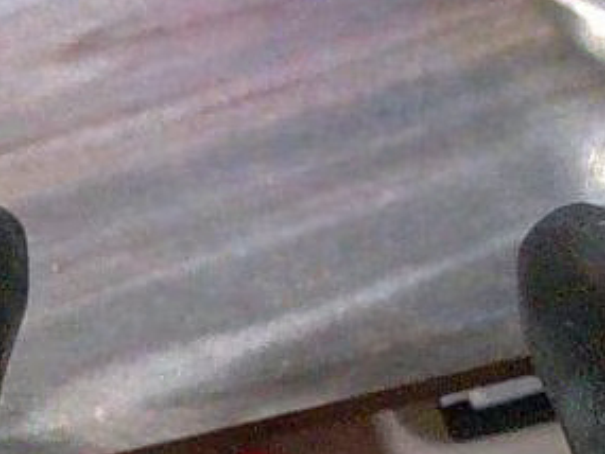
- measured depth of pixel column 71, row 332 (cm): 16
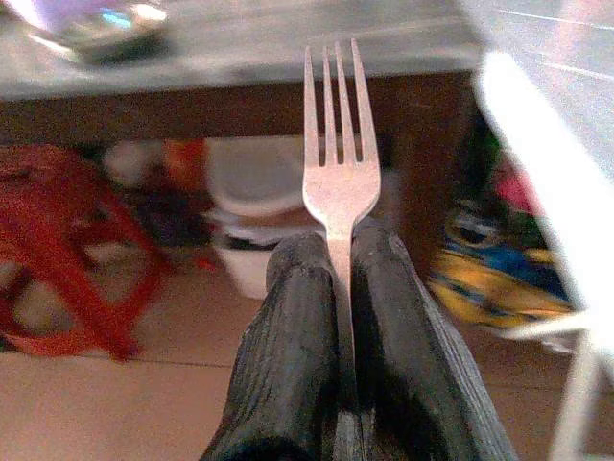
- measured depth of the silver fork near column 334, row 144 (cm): 12
